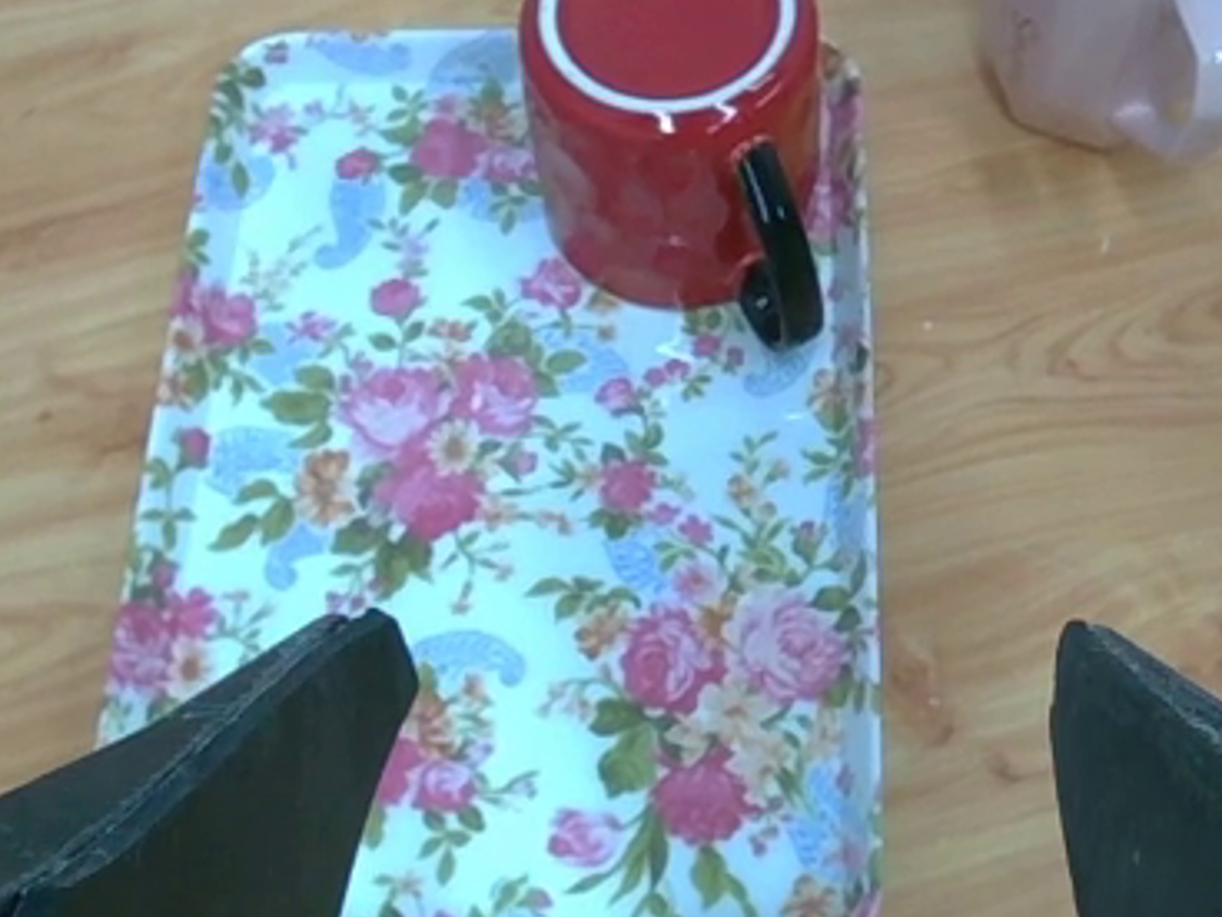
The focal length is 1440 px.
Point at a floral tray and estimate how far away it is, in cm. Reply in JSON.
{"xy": [516, 460], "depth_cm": 43.2}
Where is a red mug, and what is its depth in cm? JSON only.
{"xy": [672, 51], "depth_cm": 38.3}
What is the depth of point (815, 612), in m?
0.412
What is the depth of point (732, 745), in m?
0.398
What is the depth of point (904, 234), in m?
0.462
